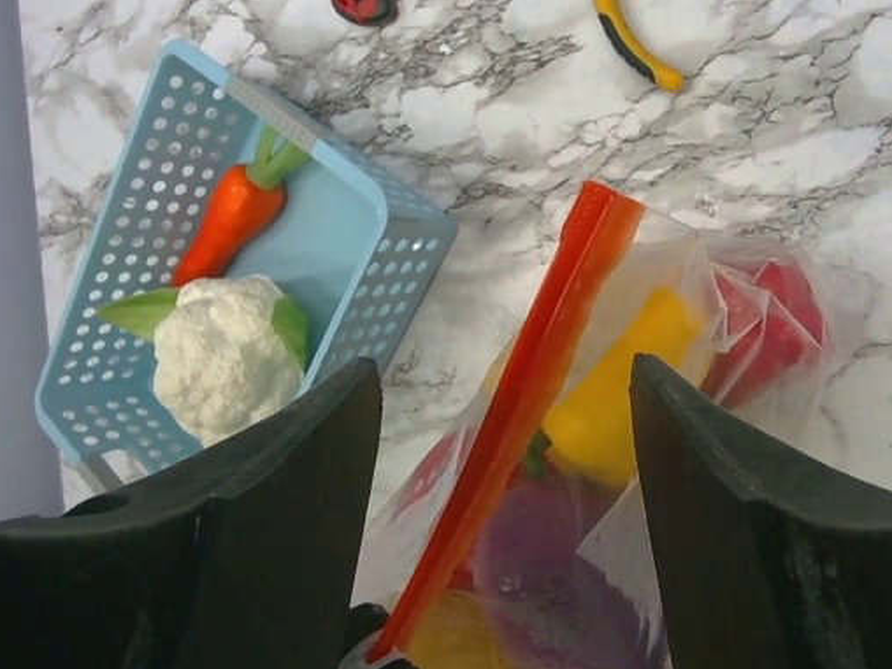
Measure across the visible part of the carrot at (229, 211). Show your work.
Actual size ≈ 4.0 cm
Opposite edges: (209, 197), (259, 233)
Size in the image = sqrt((259 - 209)^2 + (233 - 197)^2) = 62 px
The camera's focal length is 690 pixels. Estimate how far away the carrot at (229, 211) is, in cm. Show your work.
Depth = focal length * actual size / size in the image = 690 * 4.0 / 62 = 44.5 cm
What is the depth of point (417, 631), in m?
0.166
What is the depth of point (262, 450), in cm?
9.4
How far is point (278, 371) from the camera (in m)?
0.428
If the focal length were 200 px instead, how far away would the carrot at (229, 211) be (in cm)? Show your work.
Depth = focal length * actual size / size in the image = 200 * 4.0 / 62 = 12.9 cm
